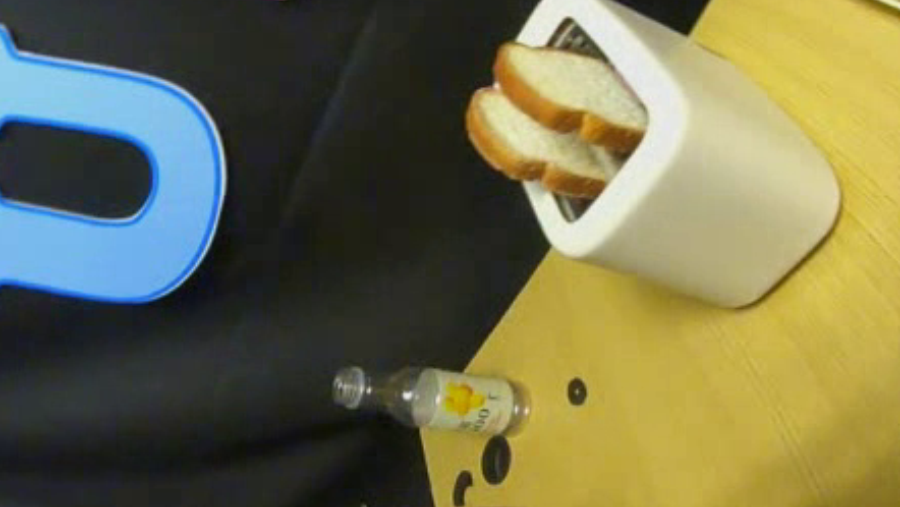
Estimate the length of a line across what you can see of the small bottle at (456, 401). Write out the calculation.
Physical span ≈ 20.0 cm
Opposite edges: (332, 386), (526, 410)
Span in the image = sqrt((526 - 332)^2 + (410 - 386)^2) = 195 px
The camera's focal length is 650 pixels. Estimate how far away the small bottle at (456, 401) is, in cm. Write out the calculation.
Distance from the camera = focal length * physical span / span in the image = 650 * 20.0 / 195 = 66.7 cm
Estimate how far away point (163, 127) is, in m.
0.575
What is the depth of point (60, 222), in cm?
61.7
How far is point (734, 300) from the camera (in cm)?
39.8
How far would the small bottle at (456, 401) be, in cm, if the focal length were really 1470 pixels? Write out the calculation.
Distance from the camera = focal length * physical span / span in the image = 1470 * 20.0 / 195 = 150.8 cm
